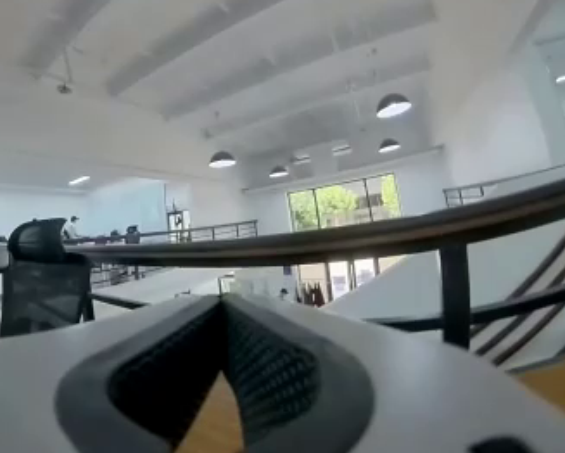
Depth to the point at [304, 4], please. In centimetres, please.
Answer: 276
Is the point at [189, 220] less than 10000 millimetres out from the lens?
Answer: yes
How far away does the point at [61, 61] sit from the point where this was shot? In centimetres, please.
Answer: 242
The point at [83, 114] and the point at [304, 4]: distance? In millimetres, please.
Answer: 4289
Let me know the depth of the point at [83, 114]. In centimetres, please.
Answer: 357
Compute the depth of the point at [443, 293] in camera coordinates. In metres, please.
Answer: 0.56
